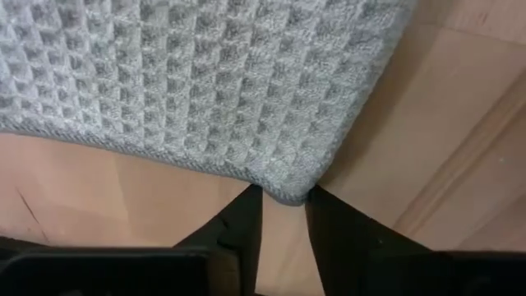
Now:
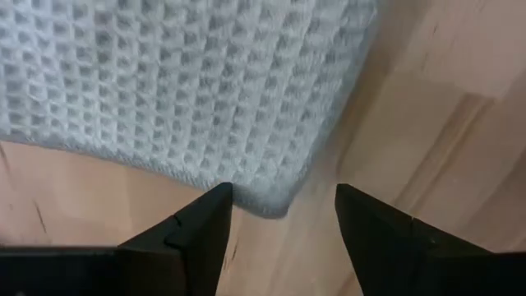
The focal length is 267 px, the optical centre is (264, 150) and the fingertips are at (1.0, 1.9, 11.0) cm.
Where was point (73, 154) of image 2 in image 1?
[54, 141]
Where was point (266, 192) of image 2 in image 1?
[283, 178]
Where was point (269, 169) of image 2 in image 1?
[287, 154]
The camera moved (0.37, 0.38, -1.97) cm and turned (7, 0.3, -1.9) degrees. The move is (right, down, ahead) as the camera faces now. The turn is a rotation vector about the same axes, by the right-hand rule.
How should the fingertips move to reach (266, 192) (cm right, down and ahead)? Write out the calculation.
Match in image 1: (283, 178)
Lens distortion: small
Without the rotation = (283, 178) rotated by (-7, -0.3, 1.9) degrees = (280, 212)
Shift in y = 212 - 192 = 20 px
Pixels from centre = 212 - 150 = 62 px
Depth = (focal length · move down - pixels from centre · move ahead) / shift = (267 · 0.38 - 62 · (-1.97)) / 20 = (101.46 - (-122.14)) / 20 = 223.6 / 20 = 11.2 cm
Right of the camera = (x - centre x) · depth / focal length = (266 - 264) · 11.2 / 267 = 0.1 cm
Down from the camera = (y - centre y) · depth / focal length = (192 - 150) · 11.2 / 267 = 1.8 cm
From the fingertips = (right, down, depth) - fingertips = (0.1, 1.8, 11.2) - (1.0, 1.9, 11.0) = (-0.9, -0.1, 0.2) cm
Between the fingers? yes
